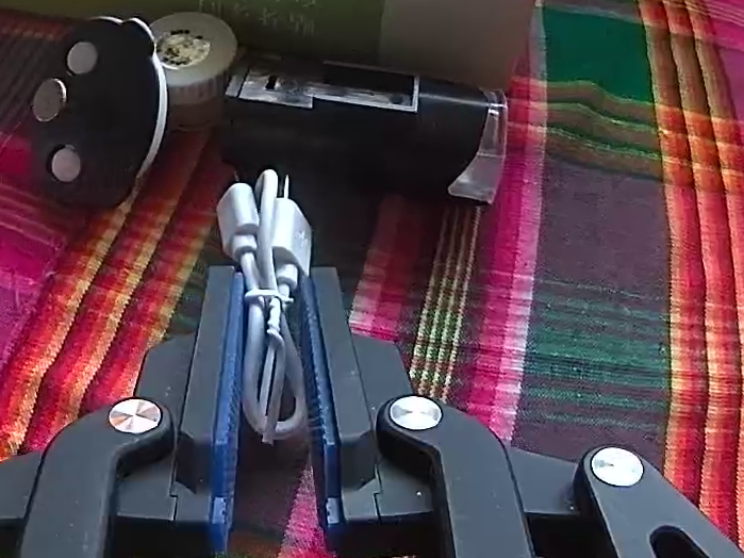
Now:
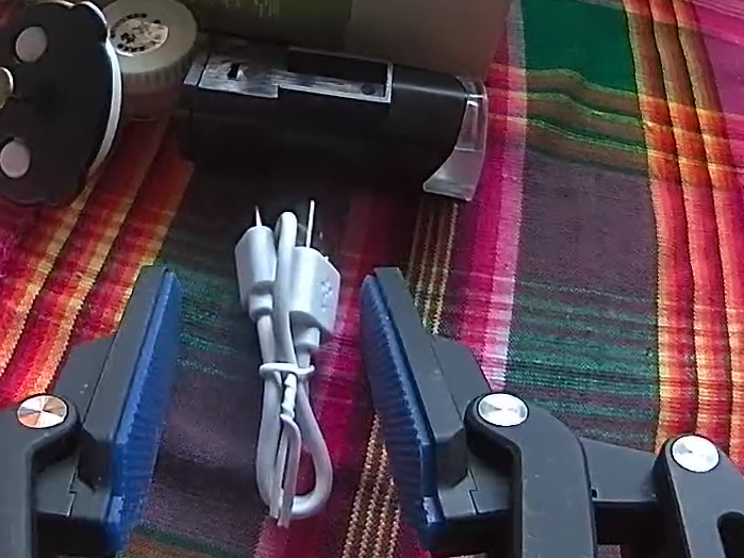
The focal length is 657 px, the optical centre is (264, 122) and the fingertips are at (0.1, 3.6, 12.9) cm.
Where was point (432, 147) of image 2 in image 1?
[456, 153]
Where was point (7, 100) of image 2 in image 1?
[61, 109]
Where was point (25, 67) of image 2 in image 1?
[76, 79]
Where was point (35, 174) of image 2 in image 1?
[86, 178]
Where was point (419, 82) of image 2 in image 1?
[444, 93]
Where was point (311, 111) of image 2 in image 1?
[343, 119]
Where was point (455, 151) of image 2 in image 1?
[476, 157]
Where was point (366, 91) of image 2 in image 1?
[395, 101]
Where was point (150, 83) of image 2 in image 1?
[194, 94]
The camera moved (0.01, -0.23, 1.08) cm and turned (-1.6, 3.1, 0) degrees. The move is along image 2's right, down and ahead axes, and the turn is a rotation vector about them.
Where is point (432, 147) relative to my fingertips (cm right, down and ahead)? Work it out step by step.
Match in image 1: (456, 153)
Lens distortion: too large to triangulate
Estimated depth ≈ 13.0 cm
Right of the camera = (x - centre x) × depth / focal length = (432 - 264) × 13.0 / 657 = 3.3 cm
Down from the camera = (y - centre y) × depth / focal length = (147 - 122) × 13.0 / 657 = 0.5 cm
From the fingertips = (right, down, depth) - fingertips = (3.3, 0.5, 13.0) - (0.1, 3.6, 12.9) = (3.2, -3.1, 0.1) cm
Between the fingers? no
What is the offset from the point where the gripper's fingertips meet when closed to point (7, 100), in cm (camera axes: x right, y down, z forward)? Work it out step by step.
Match in image 1: (61, 109)
Lens distortion: too large to triangulate
Estimated depth ≈ 13.1 cm
Right of the camera ≈ -5.4 cm
Down from the camera ≈ -0.5 cm
From the fingertips = (right, down, depth) - fingertips = (-5.4, -0.5, 13.1) - (0.1, 3.6, 12.9) = (-5.5, -4.1, 0.2) cm
Between the fingers? no
